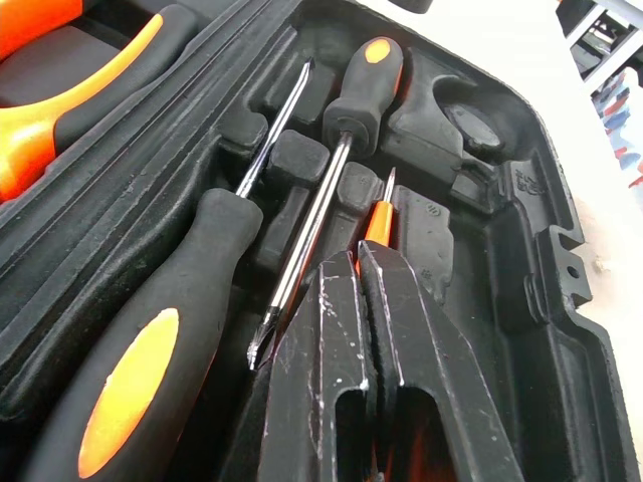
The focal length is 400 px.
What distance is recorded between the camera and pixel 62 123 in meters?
0.096

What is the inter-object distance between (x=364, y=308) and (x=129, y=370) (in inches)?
1.70

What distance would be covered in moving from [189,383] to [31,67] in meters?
0.103

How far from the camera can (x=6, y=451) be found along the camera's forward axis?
2.55 inches

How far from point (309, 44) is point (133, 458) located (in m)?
0.170

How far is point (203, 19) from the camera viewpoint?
14.2 centimetres

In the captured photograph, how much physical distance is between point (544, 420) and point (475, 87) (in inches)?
6.09

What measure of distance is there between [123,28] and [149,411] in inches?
5.31

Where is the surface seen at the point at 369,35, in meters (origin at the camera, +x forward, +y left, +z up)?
(0.192, -0.022, 0.102)

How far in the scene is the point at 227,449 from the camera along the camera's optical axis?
3.30 inches

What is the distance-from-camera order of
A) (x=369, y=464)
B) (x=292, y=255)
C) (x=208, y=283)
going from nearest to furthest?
(x=369, y=464) < (x=208, y=283) < (x=292, y=255)

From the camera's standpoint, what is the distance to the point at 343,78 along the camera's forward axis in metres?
0.172

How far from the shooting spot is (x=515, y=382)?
0.124 meters

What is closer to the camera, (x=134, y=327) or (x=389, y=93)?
(x=134, y=327)

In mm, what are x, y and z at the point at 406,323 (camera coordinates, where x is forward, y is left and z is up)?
(64, -13, -13)

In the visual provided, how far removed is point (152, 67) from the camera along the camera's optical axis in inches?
4.53

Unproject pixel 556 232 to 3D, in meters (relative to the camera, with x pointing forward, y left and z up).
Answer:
(0.143, -0.084, 0.004)

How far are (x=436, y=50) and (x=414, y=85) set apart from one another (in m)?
0.037

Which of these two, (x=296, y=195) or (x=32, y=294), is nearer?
(x=32, y=294)

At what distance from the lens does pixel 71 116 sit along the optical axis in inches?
3.85

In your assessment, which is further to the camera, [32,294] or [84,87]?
[84,87]

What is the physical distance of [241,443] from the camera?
83 mm

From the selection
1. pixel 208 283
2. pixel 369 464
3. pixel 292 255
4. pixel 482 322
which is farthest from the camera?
pixel 482 322
